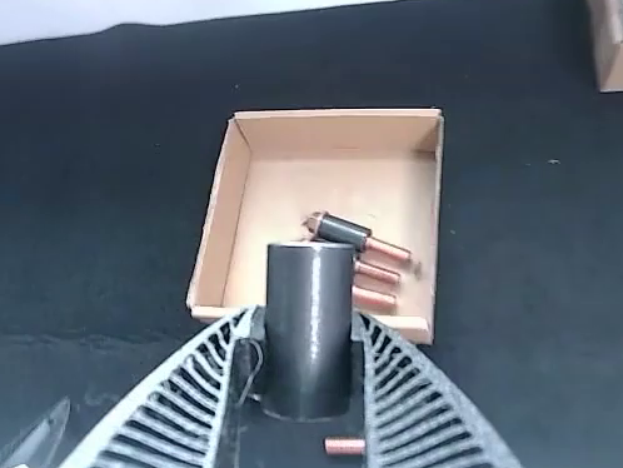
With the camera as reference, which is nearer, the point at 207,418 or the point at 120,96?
the point at 207,418

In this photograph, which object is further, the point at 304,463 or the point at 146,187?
the point at 146,187

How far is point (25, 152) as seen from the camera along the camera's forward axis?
0.543 metres

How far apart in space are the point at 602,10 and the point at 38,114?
19.82 inches

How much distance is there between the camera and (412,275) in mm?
396

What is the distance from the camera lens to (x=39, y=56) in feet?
1.945

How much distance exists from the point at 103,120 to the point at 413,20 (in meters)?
0.297

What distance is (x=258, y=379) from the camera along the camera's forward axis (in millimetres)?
124

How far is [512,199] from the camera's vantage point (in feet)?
1.321

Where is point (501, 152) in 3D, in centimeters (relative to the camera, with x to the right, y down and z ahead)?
(14.0, -6.1, 42.0)

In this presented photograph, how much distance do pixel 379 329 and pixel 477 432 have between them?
0.127 ft

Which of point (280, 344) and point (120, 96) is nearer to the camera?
point (280, 344)

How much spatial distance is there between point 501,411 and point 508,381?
1.9 cm

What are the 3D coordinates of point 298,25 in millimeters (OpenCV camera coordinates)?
(-12, -190, 520)

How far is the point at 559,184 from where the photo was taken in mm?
399

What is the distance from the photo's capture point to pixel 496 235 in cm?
39.5

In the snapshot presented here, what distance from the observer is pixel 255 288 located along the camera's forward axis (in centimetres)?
42.0
